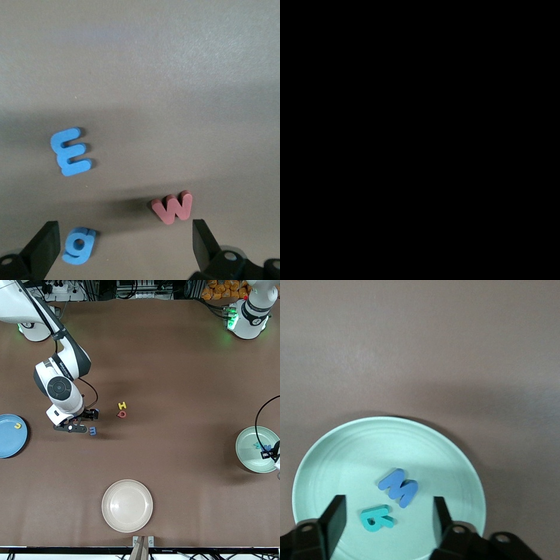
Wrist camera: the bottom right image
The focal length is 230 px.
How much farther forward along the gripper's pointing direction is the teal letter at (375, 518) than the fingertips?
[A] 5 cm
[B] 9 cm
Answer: [B]
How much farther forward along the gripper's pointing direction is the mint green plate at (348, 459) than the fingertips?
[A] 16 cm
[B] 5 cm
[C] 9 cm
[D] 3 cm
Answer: [C]
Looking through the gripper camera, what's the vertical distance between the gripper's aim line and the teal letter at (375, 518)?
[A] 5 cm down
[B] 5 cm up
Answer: [A]
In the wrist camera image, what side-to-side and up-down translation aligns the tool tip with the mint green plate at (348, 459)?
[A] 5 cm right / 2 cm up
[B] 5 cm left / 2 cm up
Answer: [B]
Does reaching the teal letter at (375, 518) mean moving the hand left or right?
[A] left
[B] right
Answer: [A]
